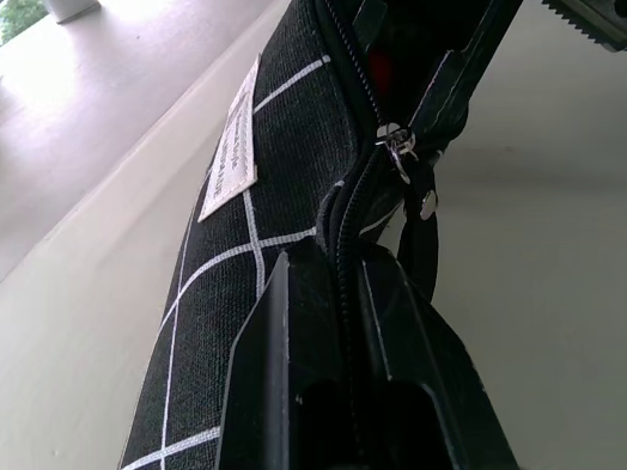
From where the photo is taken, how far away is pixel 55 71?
0.424 m

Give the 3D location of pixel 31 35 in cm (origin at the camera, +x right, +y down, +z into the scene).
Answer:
(-33.3, -23.7, 53.5)

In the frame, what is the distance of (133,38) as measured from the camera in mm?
430

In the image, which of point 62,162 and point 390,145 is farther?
point 62,162

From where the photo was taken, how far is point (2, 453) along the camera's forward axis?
0.524ft

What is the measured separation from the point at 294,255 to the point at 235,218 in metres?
0.039

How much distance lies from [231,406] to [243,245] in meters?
0.057

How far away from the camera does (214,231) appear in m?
0.126

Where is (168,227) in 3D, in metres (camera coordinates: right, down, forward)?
(-0.069, -0.003, 0.222)

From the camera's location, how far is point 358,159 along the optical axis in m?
0.102

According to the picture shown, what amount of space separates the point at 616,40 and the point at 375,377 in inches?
4.11

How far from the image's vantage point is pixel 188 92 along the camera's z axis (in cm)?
31.8

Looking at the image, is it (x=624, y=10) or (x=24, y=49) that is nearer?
(x=624, y=10)

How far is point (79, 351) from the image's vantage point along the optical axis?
18.3 cm

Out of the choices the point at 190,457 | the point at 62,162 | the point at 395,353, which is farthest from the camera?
the point at 62,162

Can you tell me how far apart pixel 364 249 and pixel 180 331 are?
5.8 centimetres

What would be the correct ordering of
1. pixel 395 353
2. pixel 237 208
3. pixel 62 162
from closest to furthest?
pixel 395 353
pixel 237 208
pixel 62 162

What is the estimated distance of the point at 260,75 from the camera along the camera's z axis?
0.457 feet

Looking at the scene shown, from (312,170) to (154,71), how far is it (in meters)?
0.303

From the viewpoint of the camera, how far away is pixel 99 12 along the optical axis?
0.522 m

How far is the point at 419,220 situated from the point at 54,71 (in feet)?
1.436

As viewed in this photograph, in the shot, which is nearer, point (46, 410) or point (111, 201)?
point (46, 410)

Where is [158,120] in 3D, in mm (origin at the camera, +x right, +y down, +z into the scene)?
(-101, -75, 301)
